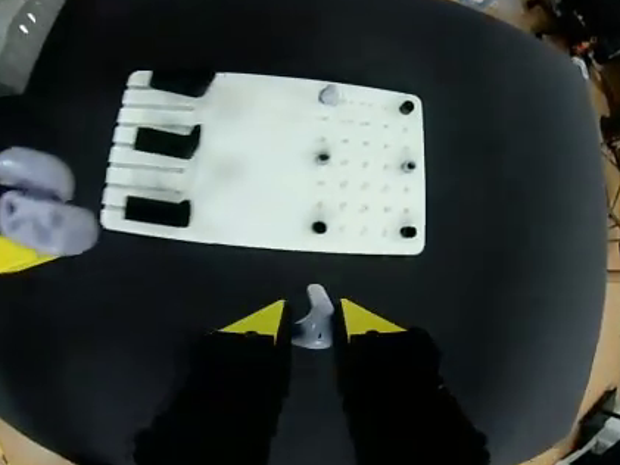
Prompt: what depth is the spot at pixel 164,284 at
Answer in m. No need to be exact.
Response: Approx. 0.25 m

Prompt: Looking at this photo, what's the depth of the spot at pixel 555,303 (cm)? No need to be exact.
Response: Approx. 30 cm

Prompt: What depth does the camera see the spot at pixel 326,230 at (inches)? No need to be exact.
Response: Approx. 10 in

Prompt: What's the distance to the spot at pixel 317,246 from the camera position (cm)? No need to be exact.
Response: Approx. 26 cm

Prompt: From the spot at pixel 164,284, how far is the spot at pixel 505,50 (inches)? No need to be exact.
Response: Approx. 19 in

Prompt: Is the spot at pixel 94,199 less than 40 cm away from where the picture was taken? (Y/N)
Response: Y

